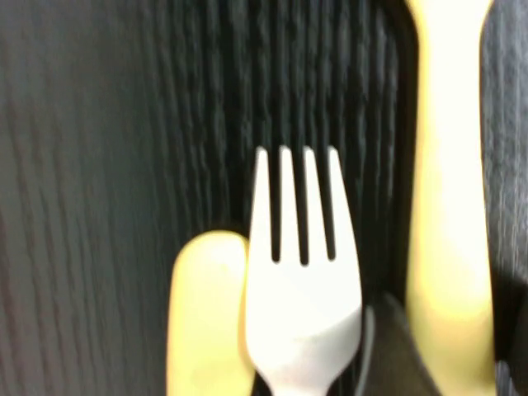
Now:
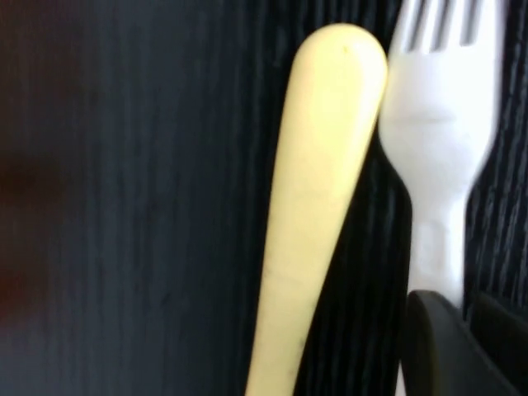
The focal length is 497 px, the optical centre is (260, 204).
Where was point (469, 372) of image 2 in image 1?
on the gripper
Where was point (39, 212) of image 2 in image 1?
out of view
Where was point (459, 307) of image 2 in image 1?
on the gripper
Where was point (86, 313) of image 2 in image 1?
out of view
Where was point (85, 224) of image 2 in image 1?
out of view
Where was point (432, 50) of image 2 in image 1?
[272, 264]
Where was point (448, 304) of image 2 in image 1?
on the gripper
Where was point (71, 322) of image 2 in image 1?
out of view
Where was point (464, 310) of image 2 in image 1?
on the gripper
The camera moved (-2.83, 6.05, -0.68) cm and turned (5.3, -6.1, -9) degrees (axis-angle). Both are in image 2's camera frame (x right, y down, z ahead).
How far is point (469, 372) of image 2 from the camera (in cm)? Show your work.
Same point in image 1: it moves with the camera, so can't triangulate
Depth by eye: about 7.7 cm
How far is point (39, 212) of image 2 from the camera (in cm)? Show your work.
Same point in image 1: out of view, so can't triangulate
Depth by eye: about 14.8 cm
